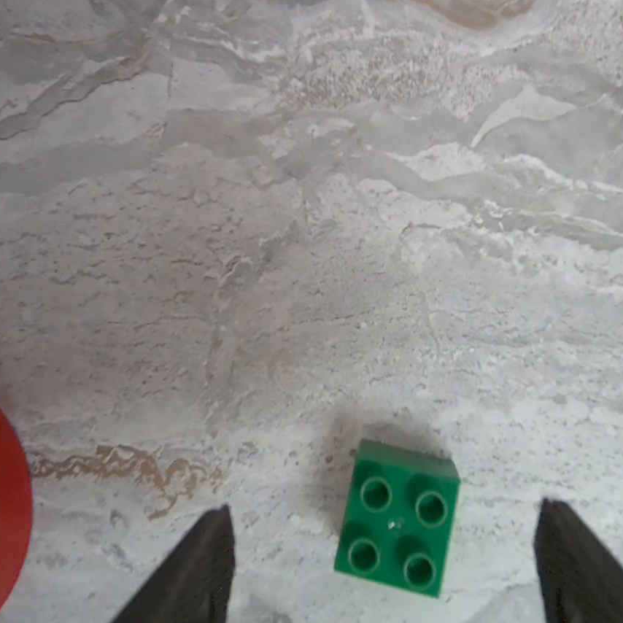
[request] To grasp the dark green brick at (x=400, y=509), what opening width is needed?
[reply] Around 3.0 centimetres
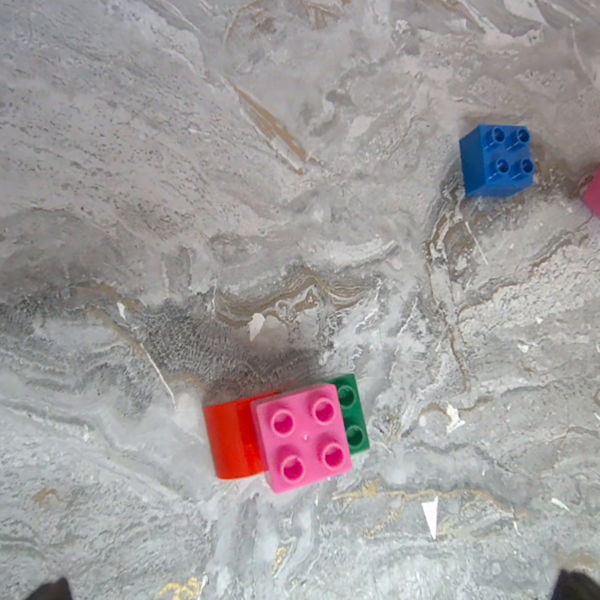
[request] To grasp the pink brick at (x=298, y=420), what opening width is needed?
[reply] Around 3.2 centimetres
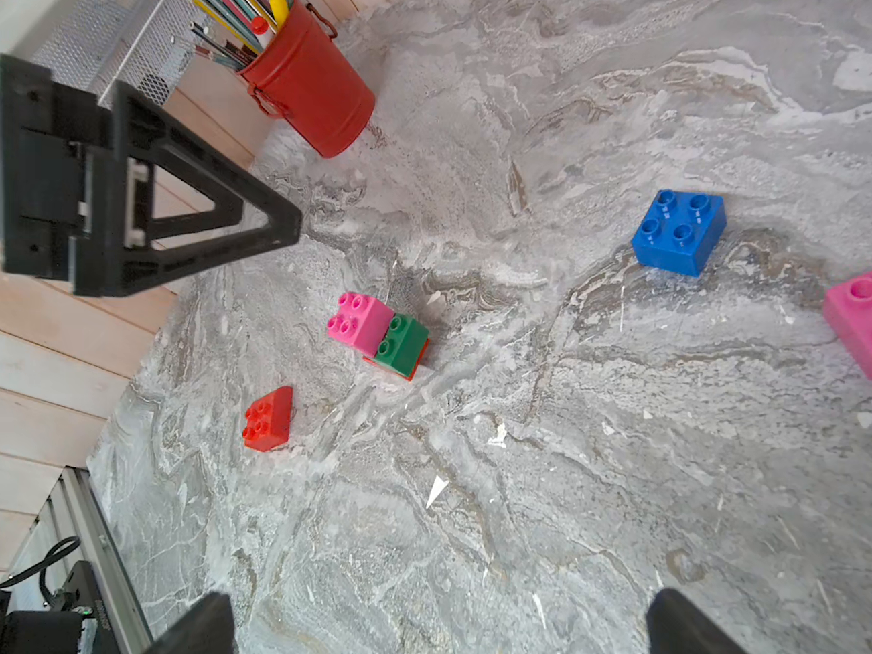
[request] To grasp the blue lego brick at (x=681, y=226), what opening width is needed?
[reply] Around 3.5 centimetres
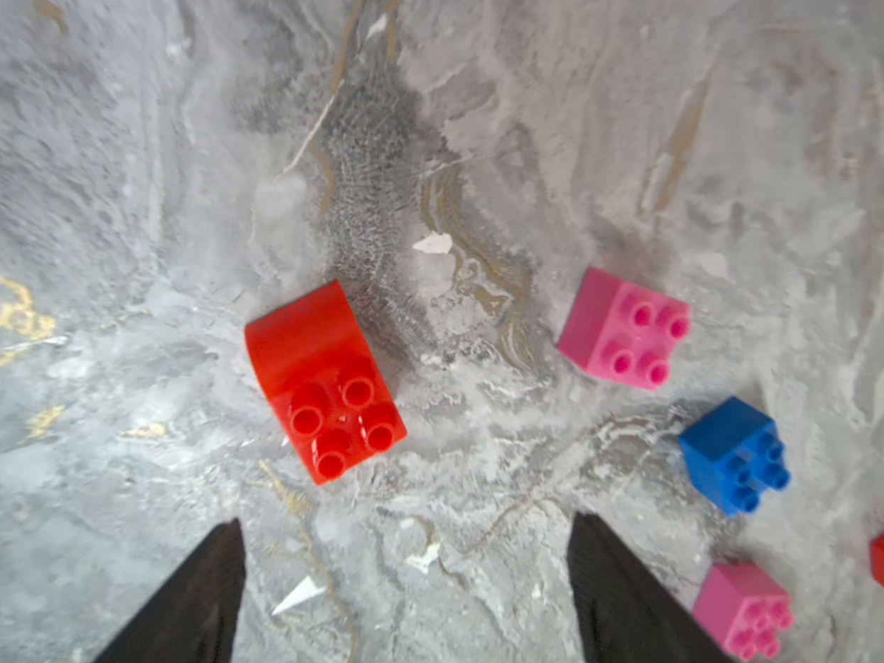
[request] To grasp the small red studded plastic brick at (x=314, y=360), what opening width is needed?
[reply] Around 3.0 centimetres
